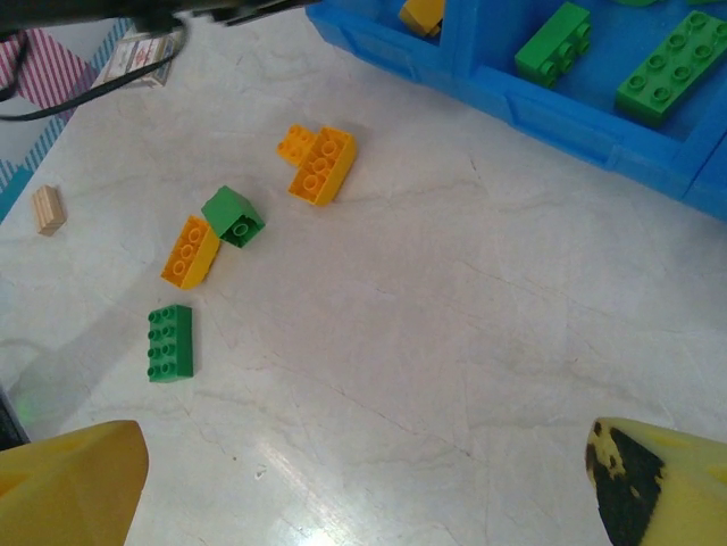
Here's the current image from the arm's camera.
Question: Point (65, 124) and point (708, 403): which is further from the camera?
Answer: point (65, 124)

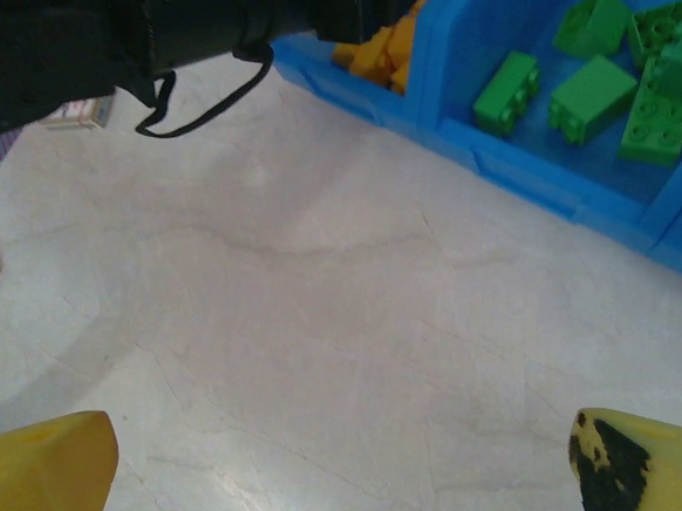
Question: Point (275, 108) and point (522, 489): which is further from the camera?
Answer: point (275, 108)

